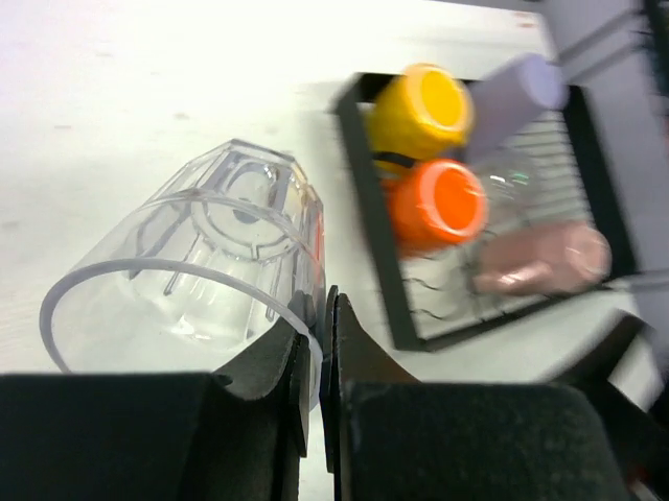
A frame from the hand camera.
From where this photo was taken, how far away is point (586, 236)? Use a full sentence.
Along the camera's viewing axis, point (586, 236) is 0.415 m out.
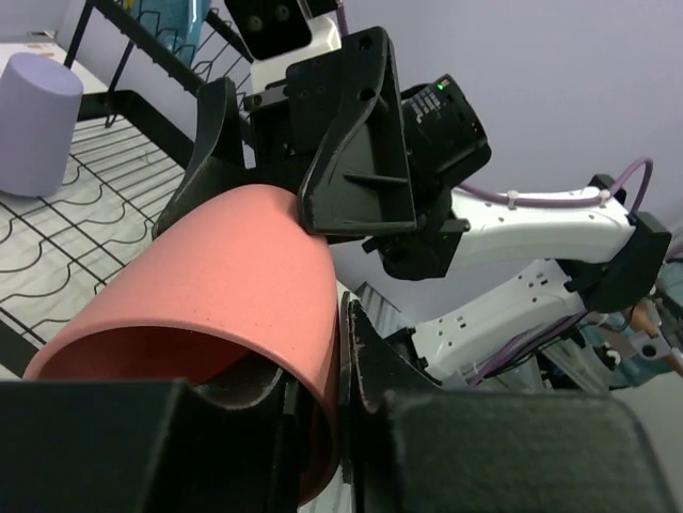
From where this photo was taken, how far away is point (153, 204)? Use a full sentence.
Along the camera's viewing axis, point (153, 204) is 0.588 m out.
